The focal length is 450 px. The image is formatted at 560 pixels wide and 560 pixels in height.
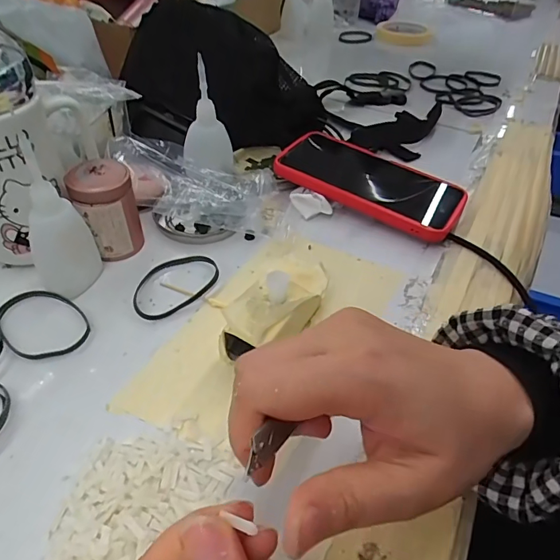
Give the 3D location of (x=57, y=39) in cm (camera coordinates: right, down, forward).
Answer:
(-22.0, -23.8, 44.6)

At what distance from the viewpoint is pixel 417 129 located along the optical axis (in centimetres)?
50.8

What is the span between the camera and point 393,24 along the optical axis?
2.881 feet

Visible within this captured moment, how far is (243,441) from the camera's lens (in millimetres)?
163

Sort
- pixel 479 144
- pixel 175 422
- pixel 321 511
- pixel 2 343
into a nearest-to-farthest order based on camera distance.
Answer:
1. pixel 321 511
2. pixel 175 422
3. pixel 2 343
4. pixel 479 144

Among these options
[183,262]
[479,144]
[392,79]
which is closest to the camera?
[183,262]

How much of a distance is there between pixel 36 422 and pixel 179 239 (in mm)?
174

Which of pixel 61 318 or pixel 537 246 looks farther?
pixel 537 246

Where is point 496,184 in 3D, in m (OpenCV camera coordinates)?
(0.215, -0.095, 0.447)

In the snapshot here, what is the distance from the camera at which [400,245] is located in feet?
1.251

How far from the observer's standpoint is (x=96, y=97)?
1.299 feet

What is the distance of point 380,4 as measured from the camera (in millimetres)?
896

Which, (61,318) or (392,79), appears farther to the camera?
(392,79)

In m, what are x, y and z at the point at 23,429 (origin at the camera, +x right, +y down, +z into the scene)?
(-0.142, 0.083, 0.250)

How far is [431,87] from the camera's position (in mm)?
649

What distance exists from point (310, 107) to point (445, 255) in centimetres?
22.2

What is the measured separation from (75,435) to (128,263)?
0.475 feet

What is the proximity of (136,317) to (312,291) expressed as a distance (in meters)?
0.124

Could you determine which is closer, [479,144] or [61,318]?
[61,318]

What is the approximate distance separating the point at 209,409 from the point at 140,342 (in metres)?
0.070

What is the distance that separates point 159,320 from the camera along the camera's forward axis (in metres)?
0.310

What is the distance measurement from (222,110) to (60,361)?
0.312 metres

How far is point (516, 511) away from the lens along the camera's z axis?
0.669 feet
